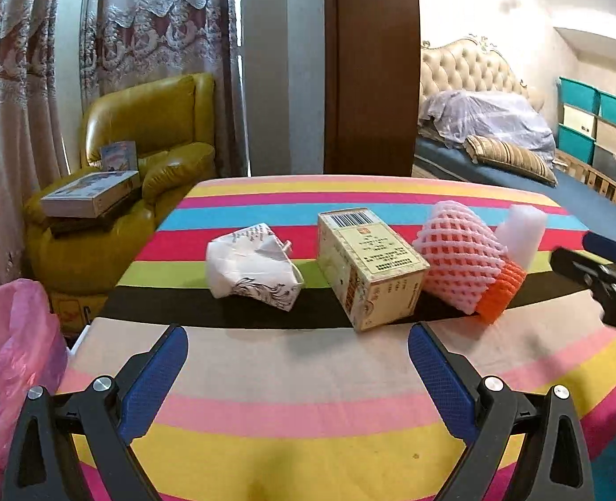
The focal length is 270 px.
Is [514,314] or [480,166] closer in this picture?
[514,314]

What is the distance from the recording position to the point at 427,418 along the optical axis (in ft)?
0.434

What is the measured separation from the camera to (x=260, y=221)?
33.7 centimetres

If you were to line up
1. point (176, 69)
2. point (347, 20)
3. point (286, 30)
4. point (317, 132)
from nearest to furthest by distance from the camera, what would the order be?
point (347, 20) → point (317, 132) → point (286, 30) → point (176, 69)

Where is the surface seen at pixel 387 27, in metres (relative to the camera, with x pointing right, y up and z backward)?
(0.218, 0.595, -0.529)

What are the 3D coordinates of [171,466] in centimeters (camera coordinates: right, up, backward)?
(-7.6, -12.2, -10.3)

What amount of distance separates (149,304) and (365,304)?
0.185 metres

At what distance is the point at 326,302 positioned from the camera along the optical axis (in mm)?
220

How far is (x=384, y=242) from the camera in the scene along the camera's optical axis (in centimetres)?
20.1

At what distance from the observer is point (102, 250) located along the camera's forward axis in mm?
737

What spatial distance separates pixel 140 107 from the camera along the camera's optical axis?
1084 mm

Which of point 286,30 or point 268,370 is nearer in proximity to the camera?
point 268,370

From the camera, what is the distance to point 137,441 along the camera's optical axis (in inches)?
4.40

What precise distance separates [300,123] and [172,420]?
113.7cm

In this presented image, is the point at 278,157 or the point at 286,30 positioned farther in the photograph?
the point at 278,157

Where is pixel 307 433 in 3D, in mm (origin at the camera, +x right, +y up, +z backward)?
(1, -103, -130)

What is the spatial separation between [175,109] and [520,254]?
1.477m

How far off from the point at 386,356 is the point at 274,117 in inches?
57.55

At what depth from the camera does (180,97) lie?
1142mm

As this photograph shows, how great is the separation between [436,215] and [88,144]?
1.712 m

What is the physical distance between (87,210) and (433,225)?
98.3cm

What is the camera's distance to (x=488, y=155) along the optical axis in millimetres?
1118

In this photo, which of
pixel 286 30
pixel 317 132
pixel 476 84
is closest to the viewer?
pixel 317 132
